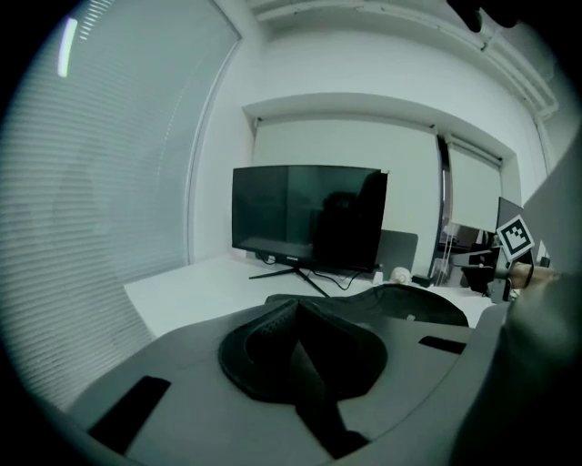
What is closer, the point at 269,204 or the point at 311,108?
the point at 269,204

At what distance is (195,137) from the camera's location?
52.7 centimetres

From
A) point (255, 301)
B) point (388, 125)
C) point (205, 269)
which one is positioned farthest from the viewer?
point (388, 125)

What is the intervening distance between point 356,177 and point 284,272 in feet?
1.588

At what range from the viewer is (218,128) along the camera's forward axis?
617mm

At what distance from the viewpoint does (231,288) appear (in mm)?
456

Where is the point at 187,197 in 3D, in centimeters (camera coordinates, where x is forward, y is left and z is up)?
(57.0, 52.1, 17.1)

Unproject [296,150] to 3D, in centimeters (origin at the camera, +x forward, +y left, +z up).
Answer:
(80.2, -2.3, 52.4)

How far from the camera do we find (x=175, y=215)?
0.529m

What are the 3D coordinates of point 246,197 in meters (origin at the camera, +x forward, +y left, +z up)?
(0.549, 0.194, 0.145)

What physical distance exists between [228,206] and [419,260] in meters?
1.213

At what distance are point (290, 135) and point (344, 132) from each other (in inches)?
13.65

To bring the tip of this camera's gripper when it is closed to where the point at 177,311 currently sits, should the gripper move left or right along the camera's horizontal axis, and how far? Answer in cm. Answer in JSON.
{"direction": "left", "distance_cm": 33.5}

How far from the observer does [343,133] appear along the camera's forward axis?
0.712 metres

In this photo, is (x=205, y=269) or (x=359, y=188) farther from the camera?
(x=205, y=269)

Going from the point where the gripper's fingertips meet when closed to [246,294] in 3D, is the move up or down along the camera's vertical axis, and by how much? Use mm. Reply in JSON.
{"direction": "down", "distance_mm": 162}

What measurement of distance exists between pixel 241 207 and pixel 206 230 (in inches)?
11.58

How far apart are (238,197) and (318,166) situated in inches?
13.87

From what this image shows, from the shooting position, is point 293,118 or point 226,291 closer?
point 226,291

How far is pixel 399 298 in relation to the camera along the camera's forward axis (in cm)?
30.2

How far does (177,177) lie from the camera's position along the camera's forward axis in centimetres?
50.5

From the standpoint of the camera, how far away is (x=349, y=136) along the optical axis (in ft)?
2.308

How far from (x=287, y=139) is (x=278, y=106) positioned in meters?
0.246

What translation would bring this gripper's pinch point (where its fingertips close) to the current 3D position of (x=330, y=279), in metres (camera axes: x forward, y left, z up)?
(0.473, -0.158, -0.158)

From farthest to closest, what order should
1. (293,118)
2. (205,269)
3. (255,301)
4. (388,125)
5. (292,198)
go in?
(293,118), (388,125), (205,269), (292,198), (255,301)

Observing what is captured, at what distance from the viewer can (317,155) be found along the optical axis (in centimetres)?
76.9

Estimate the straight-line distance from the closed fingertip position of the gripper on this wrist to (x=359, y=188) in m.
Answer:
0.422
